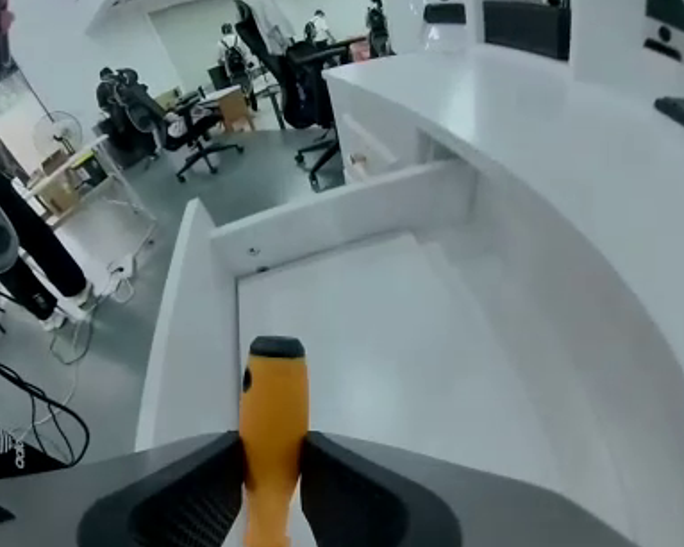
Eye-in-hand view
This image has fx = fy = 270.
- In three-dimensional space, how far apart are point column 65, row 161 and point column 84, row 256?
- 91.4 cm
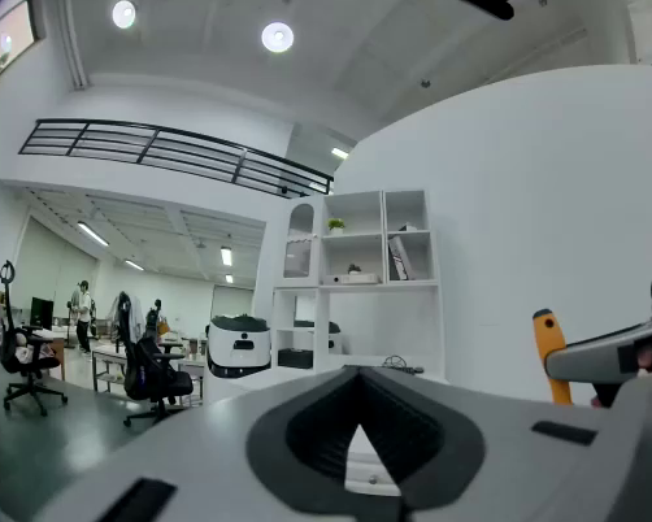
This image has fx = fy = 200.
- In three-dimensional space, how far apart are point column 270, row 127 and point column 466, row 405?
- 483.0 cm
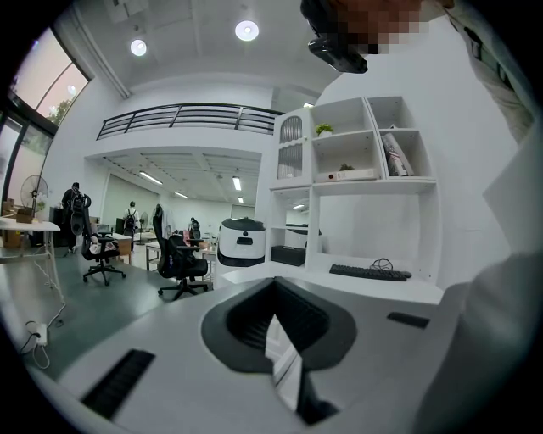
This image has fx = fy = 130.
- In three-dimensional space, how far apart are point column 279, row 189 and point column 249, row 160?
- 265.1 cm
